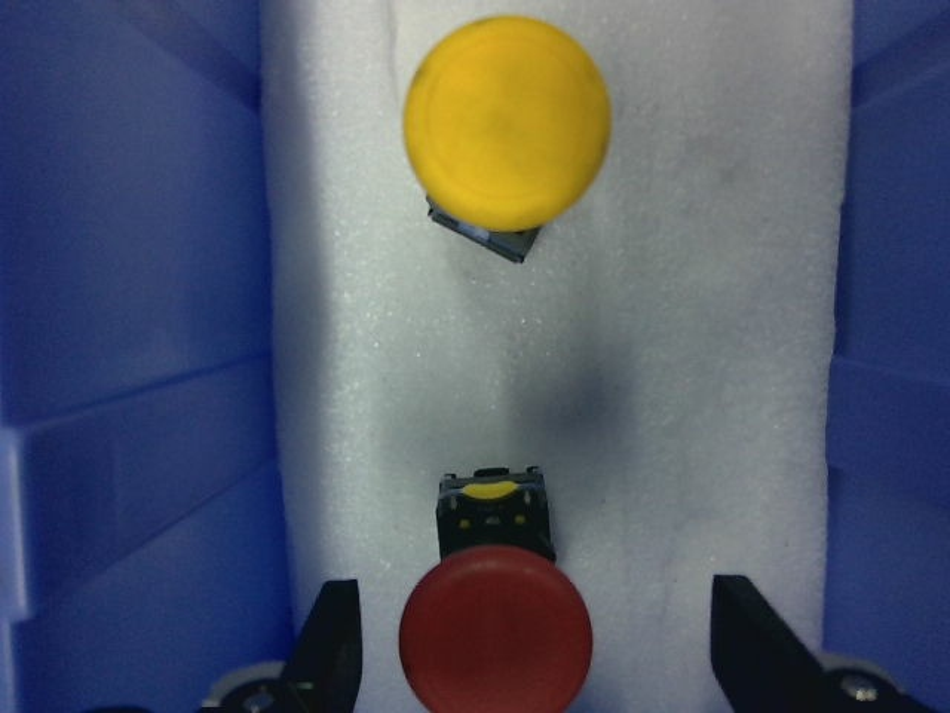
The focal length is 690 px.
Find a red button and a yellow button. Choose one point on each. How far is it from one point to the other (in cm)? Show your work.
Red button: pixel (496, 639), depth ≈ 13.5 cm
Yellow button: pixel (506, 119), depth ≈ 12.6 cm
Offset in the image plane ≈ 9.9 cm
Depth offset = 13.5 − 12.6 = 0.9 cm
Distance = √(offset in the image plane² + depth offset²) = √(9.9² + 0.9²) = 9.9 cm
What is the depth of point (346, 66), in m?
0.203
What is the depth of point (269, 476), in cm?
20.7
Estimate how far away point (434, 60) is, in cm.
12.6
